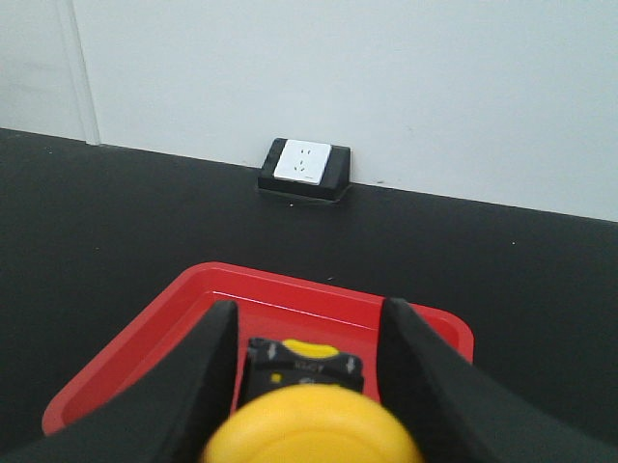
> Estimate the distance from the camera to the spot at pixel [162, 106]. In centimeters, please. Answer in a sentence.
The range from the camera to the spot at pixel [162, 106] is 97.3 cm.
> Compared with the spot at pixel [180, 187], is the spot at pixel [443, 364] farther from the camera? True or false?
false
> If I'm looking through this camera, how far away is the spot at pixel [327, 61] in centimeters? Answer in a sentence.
Seen from the camera, the spot at pixel [327, 61] lies at a depth of 81.5 cm.
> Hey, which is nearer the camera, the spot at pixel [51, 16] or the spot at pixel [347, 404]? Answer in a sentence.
Of the spot at pixel [347, 404] and the spot at pixel [51, 16], the one nearer the lens is the spot at pixel [347, 404].
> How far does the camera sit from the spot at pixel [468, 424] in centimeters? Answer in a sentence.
The spot at pixel [468, 424] has a depth from the camera of 6.7 cm.
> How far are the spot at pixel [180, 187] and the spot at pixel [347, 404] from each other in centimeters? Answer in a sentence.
The spot at pixel [180, 187] and the spot at pixel [347, 404] sit about 82.3 cm from each other.
